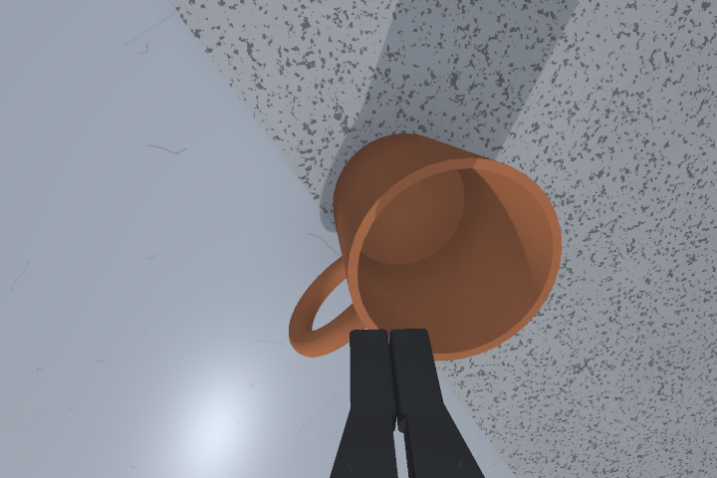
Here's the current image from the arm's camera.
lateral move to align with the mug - Right 3.4cm.
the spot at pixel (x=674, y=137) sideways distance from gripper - Right 16.1cm.
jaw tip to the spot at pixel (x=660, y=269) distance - 21.5cm.
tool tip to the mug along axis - 9.3cm.
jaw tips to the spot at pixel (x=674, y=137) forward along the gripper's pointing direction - 12.3cm.
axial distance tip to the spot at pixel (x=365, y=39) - 12.0cm.
